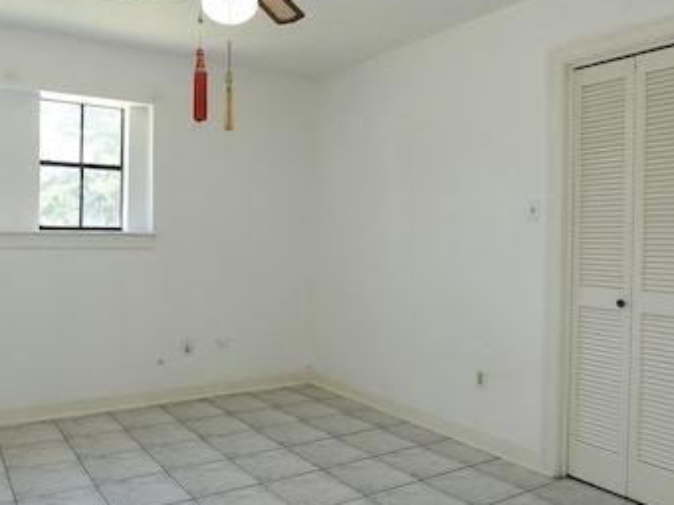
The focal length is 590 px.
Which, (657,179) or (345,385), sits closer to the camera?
(657,179)

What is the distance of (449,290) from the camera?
398 cm

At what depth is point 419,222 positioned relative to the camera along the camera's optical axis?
13.8 ft

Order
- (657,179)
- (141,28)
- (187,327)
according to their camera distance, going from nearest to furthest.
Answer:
1. (657,179)
2. (141,28)
3. (187,327)

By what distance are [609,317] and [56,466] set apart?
10.1 feet

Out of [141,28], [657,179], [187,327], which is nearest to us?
[657,179]

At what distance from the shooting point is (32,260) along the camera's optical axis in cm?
389

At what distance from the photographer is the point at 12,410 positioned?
3.84 m

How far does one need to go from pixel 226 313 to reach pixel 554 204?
2.65 m

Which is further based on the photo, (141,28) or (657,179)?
(141,28)

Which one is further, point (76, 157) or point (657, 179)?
point (76, 157)

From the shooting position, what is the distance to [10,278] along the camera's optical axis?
3814 mm

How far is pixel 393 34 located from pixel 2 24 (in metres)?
2.57

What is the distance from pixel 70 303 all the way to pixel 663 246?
361 centimetres

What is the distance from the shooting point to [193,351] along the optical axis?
4624 mm

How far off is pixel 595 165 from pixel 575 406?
1301mm

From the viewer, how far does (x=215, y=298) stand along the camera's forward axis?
4732 mm

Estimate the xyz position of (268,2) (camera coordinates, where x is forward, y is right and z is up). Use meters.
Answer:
(2.60, -0.31, 1.12)

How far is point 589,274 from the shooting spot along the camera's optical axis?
3.30 meters

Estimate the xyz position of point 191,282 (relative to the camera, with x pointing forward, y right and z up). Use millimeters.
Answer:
(4596, -1159, -232)

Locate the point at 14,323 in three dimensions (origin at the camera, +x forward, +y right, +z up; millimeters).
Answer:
(3836, -2181, -481)

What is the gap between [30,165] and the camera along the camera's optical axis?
153 inches

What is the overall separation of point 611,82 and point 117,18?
287 centimetres
